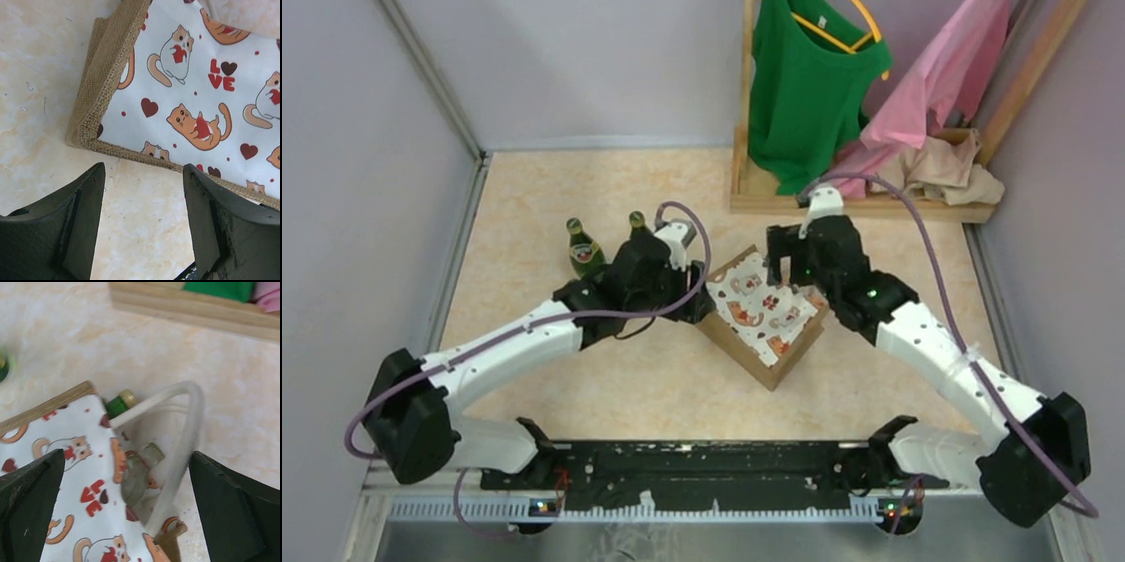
Input: Checking: how far is the gold cap located at (128, 397) from my camera right now (metres)?
Output: Along the camera's viewing axis, the gold cap located at (128, 397) is 0.304 m out.
